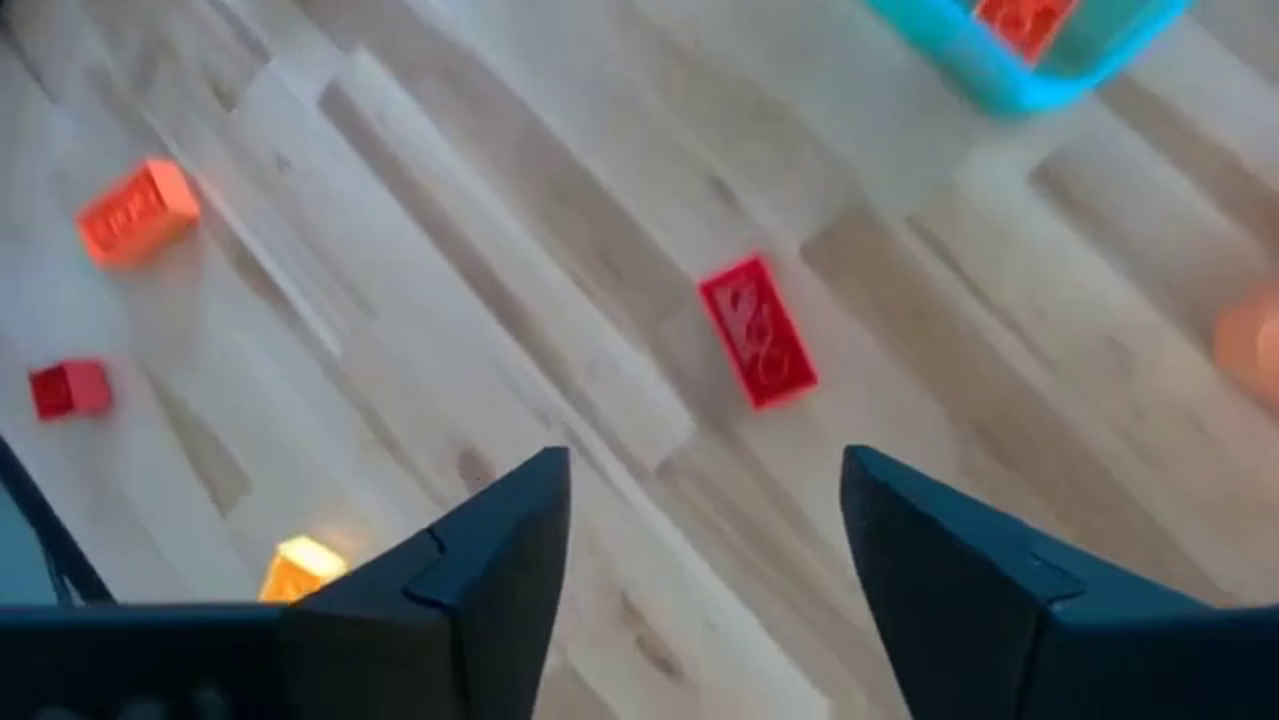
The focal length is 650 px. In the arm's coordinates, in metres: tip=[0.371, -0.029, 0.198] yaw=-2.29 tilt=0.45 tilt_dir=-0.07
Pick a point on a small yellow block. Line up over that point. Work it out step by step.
Small yellow block: at (308, 567)
Spot straight below the gripper: (799, 400)
Offset right in the image: about -0.257 m
Offset up in the image: about -0.092 m
Image right, in the arm's axes = (cos(yaw), sin(yaw)) = (cos(-2.29), sin(-2.29)) = (-0.659, -0.752)
Image up, in the arm's axes = (-sin(yaw), cos(yaw)) = (0.752, -0.659)
Move = offset right * image right + offset up * image up = -0.257 * (-0.659, -0.752) + (-0.092) * (0.752, -0.659) = (0.100, 0.254) m
Target = tip + move = (0.371, -0.029) + (0.100, 0.254) = (0.471, 0.225) m
Distance to move = sqrt(0.100^2 + 0.254^2) = 0.273 m
Lined up already (within 0.02 m)? 0.273 >= 0.02, so no
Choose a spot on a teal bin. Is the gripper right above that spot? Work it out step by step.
Teal bin: at (970, 41)
Spot straight below the gripper: (799, 400)
Offset right in the image: about 0.065 m
Offset up in the image: about 0.137 m
Image right, in the arm's axes = (cos(yaw), sin(yaw)) = (cos(-2.29), sin(-2.29)) = (-0.659, -0.752)
Image up, in the arm's axes = (-sin(yaw), cos(yaw)) = (0.752, -0.659)
Move = offset right * image right + offset up * image up = 0.065 * (-0.659, -0.752) + 0.137 * (0.752, -0.659) = (0.060, -0.139) m
Target = tip + move = (0.371, -0.029) + (0.060, -0.139) = (0.431, -0.168) m
Distance to move = sqrt(0.060^2 + (-0.139)^2) = 0.151 m
Lined up (within 0.02 m)? 0.151 >= 0.02, so no
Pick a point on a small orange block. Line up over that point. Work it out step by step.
Small orange block: at (140, 217)
Spot straight below the gripper: (799, 400)
Offset right in the image: about -0.367 m
Offset up in the image: about 0.102 m
Image right, in the arm's axes = (cos(yaw), sin(yaw)) = (cos(-2.29), sin(-2.29)) = (-0.659, -0.752)
Image up, in the arm's axes = (-sin(yaw), cos(yaw)) = (0.752, -0.659)
Move = offset right * image right + offset up * image up = -0.367 * (-0.659, -0.752) + 0.102 * (0.752, -0.659) = (0.319, 0.209) m
Target = tip + move = (0.371, -0.029) + (0.319, 0.209) = (0.690, 0.180) m
Distance to move = sqrt(0.319^2 + 0.209^2) = 0.381 m
Lined up already (within 0.02 m)? 0.381 >= 0.02, so no
